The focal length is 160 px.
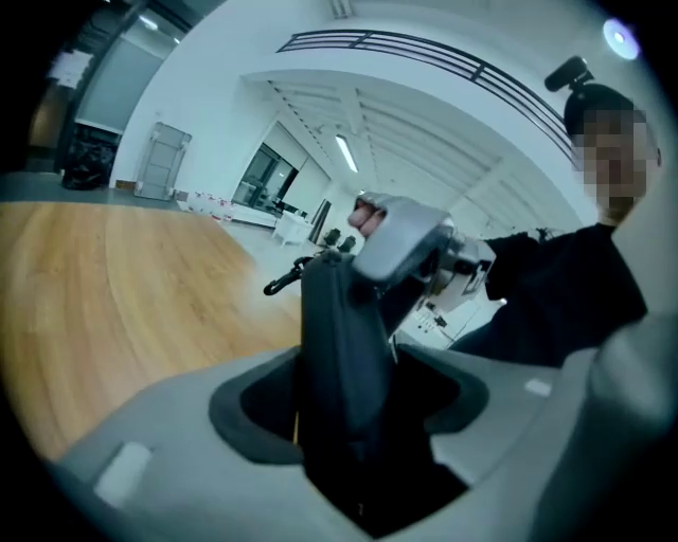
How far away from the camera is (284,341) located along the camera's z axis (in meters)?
0.374

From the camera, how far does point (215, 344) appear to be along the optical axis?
0.249 m

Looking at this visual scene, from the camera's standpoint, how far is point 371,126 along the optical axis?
185.8 centimetres

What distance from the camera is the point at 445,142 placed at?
54.45 inches

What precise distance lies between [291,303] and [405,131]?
2.378 meters

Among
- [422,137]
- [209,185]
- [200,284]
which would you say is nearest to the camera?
[200,284]

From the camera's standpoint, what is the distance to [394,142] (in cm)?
194.0

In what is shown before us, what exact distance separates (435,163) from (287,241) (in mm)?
3689

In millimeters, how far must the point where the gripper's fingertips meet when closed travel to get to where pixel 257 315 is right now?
381

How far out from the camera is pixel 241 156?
7.528 feet

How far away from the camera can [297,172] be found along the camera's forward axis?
4.130 metres

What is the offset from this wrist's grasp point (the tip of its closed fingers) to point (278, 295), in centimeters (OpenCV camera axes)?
(-24.3, 4.3, 40.6)

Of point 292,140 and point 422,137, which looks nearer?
point 422,137

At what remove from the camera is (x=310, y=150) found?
3682 mm

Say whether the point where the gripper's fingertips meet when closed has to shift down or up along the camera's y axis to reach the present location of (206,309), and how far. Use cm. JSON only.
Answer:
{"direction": "down", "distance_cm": 4.4}

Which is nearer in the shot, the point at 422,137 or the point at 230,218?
the point at 422,137

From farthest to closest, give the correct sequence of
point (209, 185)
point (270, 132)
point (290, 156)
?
point (290, 156), point (270, 132), point (209, 185)

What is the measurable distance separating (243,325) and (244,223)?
4.049m

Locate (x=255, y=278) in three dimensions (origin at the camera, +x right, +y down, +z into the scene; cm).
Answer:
(-32.0, 3.9, 51.6)

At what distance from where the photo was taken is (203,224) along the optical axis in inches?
22.22

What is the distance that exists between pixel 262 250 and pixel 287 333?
3075mm

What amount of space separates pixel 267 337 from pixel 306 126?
4061 mm

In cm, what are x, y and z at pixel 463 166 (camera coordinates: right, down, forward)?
(145.9, -127.0, 153.1)

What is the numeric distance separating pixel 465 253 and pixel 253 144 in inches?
147.32

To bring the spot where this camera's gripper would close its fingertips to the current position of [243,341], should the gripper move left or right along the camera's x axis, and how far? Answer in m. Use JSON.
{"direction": "left", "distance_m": 0.238}

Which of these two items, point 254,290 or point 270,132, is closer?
point 254,290

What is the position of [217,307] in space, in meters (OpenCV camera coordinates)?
(-0.316, 0.097, 0.322)
